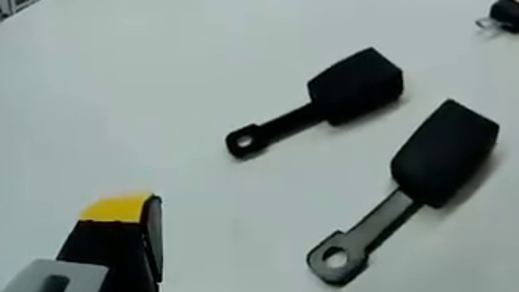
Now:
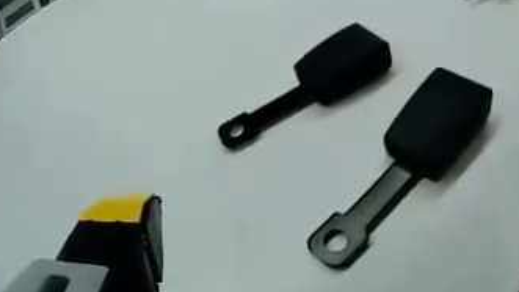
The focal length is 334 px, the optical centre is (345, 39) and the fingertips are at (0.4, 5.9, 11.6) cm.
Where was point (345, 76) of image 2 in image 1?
[357, 98]
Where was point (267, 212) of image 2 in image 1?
[269, 224]
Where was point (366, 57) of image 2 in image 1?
[378, 82]
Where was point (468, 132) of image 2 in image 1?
[472, 164]
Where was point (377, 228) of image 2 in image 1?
[376, 249]
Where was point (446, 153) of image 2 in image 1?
[449, 182]
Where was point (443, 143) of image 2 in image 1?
[447, 172]
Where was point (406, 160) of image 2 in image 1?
[410, 187]
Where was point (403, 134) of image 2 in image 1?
[409, 161]
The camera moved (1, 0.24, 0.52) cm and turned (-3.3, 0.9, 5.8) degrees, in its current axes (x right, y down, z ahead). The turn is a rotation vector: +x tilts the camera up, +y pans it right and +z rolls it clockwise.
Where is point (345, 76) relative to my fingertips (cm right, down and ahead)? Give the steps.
Match in image 1: (357, 98)
Lens distortion: small
Without the rotation = (357, 98) rotated by (3.3, -0.9, -5.8) degrees = (357, 77)
Disparity in x = 357 - 345 = 12 px
Pixels from centre = 357 - 345 = 12 px
Depth = (focal length * move right - pixels from centre * move ahead) / disparity = (334 * 1 - 12 * 0.52) / 12 = (334 - 6.24) / 12 = 327.76 / 12 = 27.3 cm
Right of the camera = (x - centre x) * depth / focal length = (345 - 345) * 27.3 / 334 = 0.0 cm
Down from the camera = (y - centre y) * depth / focal length = (76 - 39) * 27.3 / 334 = 3.0 cm
Offset = (right, down, depth) - fingertips = (0.0, 3.0, 27.3) - (0.4, 5.9, 11.6) = (-0.4, -2.9, 15.7) cm
Between the fingers? no
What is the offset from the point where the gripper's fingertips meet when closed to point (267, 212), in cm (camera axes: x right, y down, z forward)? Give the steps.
Match in image 1: (269, 224)
Lens distortion: too large to triangulate
Depth ≈ 19.7 cm
Right of the camera ≈ -5.2 cm
Down from the camera ≈ 11.5 cm
Offset = (right, down, depth) - fingertips = (-5.2, 11.5, 19.7) - (0.4, 5.9, 11.6) = (-5.6, 5.6, 8.1) cm
Between the fingers? no
